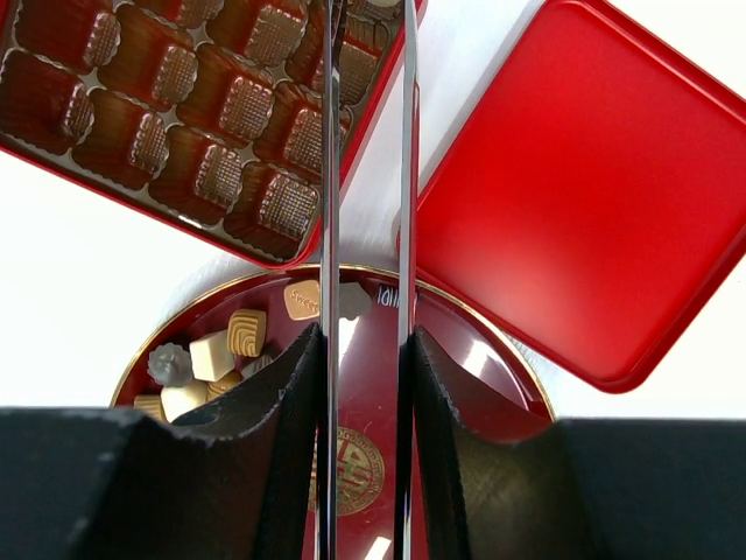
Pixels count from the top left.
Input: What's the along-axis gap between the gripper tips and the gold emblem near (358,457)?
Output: 1.0 inches.
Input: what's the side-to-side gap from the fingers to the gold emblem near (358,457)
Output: Left 0.3 inches.
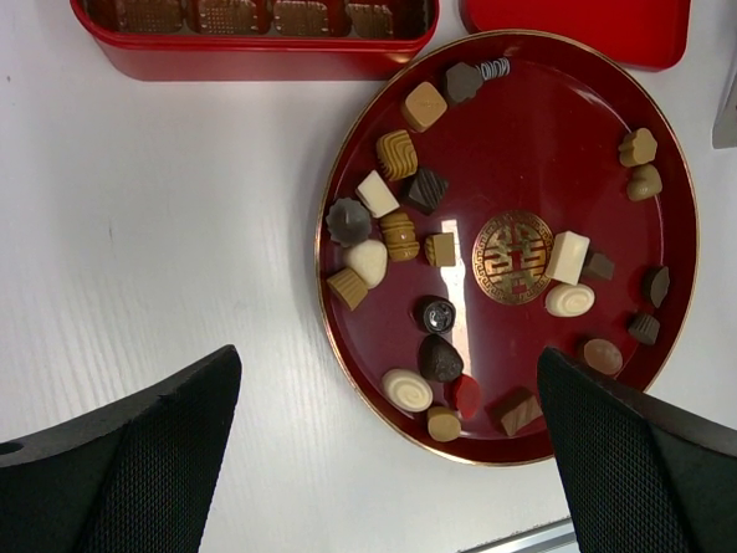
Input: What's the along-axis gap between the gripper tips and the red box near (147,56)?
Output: 6.8 inches.
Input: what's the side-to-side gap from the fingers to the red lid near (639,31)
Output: Right 7.5 inches.
